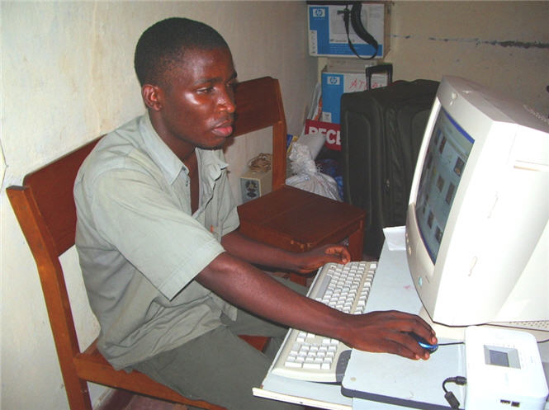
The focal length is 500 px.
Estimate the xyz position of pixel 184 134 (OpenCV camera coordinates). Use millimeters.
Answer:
(-215, -167, 1190)

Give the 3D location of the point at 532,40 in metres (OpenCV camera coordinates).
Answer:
(1.64, -1.05, 3.18)

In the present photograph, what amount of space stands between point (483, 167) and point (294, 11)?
2453 mm

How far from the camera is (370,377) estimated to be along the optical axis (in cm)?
90

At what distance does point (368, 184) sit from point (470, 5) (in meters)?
1.76

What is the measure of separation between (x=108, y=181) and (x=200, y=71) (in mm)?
312

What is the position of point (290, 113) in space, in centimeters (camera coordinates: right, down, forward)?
(10, -58, 313)

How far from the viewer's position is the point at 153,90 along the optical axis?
3.72 feet

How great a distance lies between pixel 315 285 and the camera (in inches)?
48.9

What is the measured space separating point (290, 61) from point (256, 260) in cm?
183

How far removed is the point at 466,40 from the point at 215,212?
2608 millimetres

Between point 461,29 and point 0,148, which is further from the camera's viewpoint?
point 461,29

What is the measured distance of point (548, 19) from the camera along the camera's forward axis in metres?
3.10

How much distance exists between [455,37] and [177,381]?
3005mm

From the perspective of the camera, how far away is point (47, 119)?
123cm

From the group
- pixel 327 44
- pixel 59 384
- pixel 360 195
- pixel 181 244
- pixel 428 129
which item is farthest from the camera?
pixel 327 44

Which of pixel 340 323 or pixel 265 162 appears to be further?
pixel 265 162

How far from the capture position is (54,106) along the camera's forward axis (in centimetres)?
125

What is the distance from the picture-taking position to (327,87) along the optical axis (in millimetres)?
3363

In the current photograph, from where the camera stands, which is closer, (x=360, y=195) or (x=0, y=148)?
(x=0, y=148)

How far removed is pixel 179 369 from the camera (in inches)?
47.1

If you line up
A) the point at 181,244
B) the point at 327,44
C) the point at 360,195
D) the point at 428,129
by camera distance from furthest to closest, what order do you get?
the point at 327,44, the point at 360,195, the point at 428,129, the point at 181,244

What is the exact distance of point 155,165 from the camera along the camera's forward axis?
1.14m
